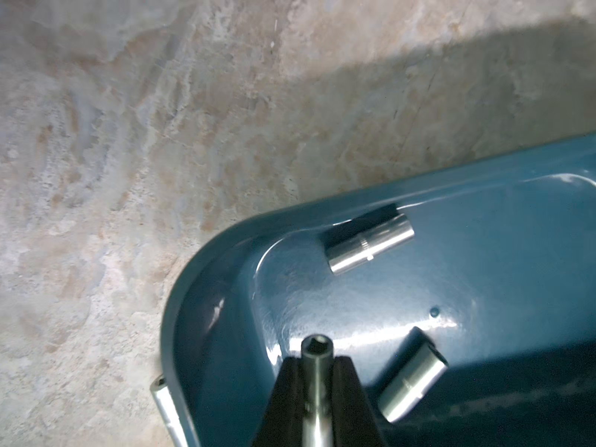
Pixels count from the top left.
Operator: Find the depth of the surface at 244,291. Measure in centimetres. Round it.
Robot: 15 centimetres.
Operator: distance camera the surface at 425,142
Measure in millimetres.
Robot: 135 millimetres.
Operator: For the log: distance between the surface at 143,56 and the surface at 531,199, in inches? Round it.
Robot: 9 inches.
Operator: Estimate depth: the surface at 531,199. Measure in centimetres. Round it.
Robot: 13 centimetres.
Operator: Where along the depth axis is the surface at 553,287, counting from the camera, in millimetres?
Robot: 137 millimetres.
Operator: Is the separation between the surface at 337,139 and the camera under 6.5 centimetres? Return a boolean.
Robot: False
